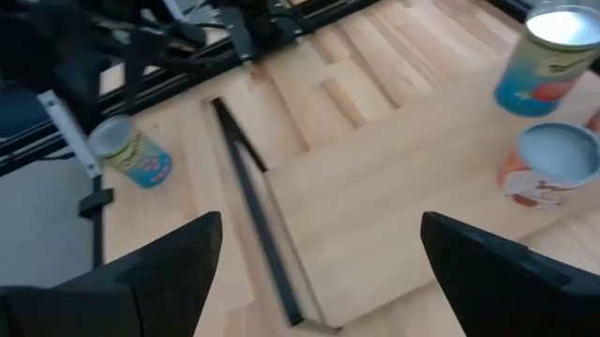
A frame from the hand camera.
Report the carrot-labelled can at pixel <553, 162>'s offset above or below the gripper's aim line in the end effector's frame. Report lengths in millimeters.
The gripper should go 29 millimeters down.
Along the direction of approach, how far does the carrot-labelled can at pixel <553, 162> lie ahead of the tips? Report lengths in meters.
Around 0.153 meters forward.
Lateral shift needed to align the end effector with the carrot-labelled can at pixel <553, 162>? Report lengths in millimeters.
Maybe 212 millimeters to the right.
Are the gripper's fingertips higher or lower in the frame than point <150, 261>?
In the frame, the gripper's fingertips appear higher than point <150, 261>.
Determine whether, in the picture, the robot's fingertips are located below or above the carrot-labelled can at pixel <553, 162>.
The robot's fingertips appear below the carrot-labelled can at pixel <553, 162> in the picture.
